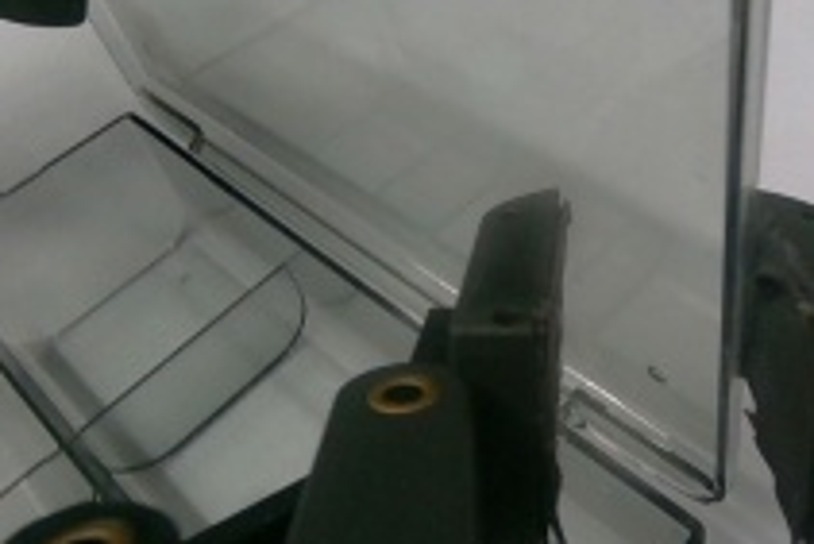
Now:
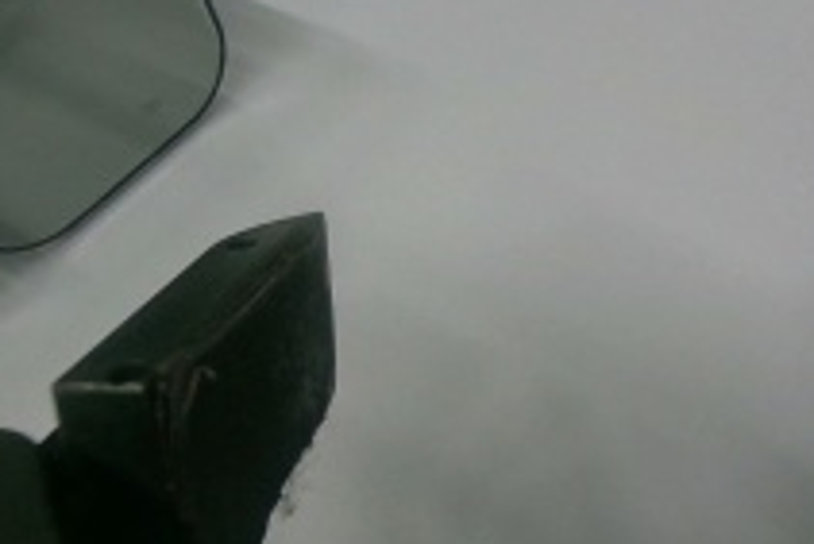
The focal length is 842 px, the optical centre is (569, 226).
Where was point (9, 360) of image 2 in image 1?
out of view
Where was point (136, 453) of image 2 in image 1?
on the gripper
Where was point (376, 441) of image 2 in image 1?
out of view
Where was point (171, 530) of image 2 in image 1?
on the gripper
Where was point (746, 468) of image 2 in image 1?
out of view
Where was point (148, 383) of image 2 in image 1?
on the gripper
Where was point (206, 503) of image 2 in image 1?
on the gripper
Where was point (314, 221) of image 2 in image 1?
on the gripper
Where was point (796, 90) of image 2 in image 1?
out of view
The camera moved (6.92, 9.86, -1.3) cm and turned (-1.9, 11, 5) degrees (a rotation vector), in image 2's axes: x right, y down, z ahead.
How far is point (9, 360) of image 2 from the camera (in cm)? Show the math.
Match in image 1: out of view, so can't triangulate
Estimated depth ≈ 13.7 cm
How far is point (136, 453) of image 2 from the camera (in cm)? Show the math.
Match in image 1: it moves with the camera, so can't triangulate
Estimated depth ≈ 6.2 cm
